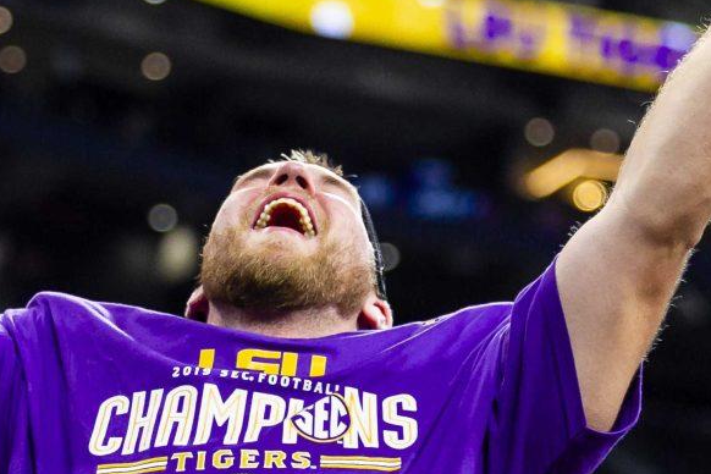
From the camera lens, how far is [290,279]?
282cm

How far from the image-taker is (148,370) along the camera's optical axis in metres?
2.70

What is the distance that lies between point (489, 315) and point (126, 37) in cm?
1947

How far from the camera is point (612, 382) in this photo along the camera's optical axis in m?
2.51

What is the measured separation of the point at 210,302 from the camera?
2926 millimetres

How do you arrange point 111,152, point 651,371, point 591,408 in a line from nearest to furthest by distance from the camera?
point 591,408
point 111,152
point 651,371

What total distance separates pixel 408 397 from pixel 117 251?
2140 cm

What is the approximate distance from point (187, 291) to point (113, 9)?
11.7 feet

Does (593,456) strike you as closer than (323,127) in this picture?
Yes

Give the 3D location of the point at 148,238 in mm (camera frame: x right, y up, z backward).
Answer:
(-2597, -24, -24171)

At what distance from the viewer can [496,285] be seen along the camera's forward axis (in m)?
25.6

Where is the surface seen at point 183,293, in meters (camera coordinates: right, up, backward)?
(-2.10, -0.70, -23.60)

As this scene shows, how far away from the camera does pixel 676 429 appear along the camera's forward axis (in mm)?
22910

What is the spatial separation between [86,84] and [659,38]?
6.98m

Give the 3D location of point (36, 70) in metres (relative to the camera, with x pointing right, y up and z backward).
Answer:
(-3.87, 2.02, -23.21)

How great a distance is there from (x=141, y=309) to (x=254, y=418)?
30 centimetres

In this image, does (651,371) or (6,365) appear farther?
(651,371)

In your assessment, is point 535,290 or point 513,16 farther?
point 513,16

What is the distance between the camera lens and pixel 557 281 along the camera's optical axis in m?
2.57

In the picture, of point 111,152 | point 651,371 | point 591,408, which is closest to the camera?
point 591,408

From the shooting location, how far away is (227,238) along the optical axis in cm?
289

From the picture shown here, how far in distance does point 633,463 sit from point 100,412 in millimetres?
20215

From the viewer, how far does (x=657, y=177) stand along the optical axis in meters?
2.44
